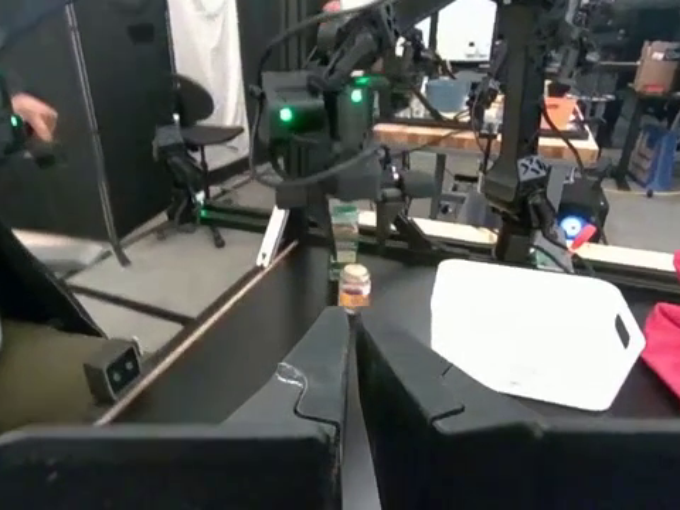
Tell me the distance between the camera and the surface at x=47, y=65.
approximately 2.42 metres

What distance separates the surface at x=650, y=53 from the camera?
approximately 2.08 metres

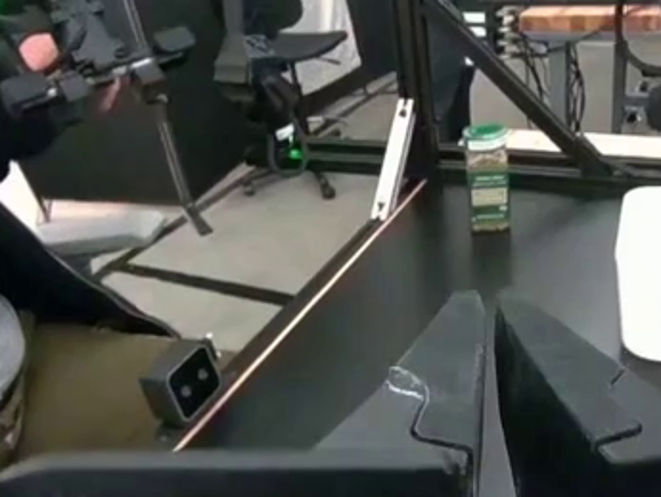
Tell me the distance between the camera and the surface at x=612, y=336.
approximately 0.45 metres

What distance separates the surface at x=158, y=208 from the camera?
approximately 3.03 metres

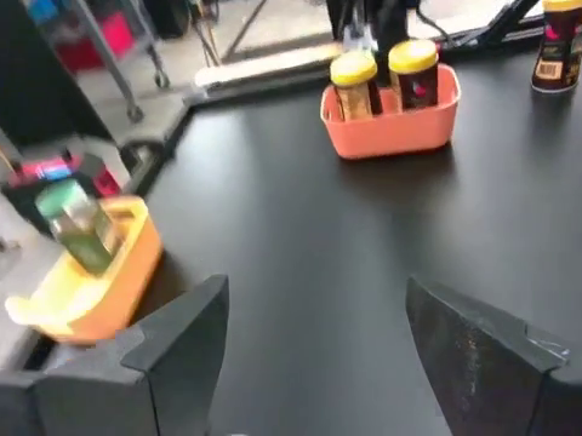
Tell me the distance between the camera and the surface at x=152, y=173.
approximately 0.59 metres

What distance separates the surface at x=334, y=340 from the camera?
approximately 0.32 metres

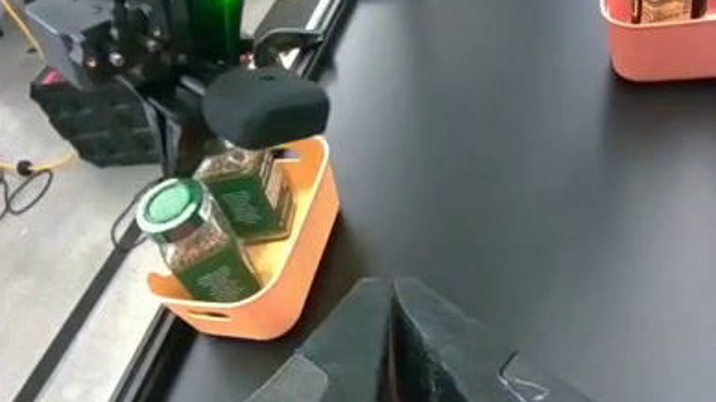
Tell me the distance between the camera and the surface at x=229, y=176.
approximately 0.41 metres

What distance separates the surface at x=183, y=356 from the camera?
approximately 0.42 metres

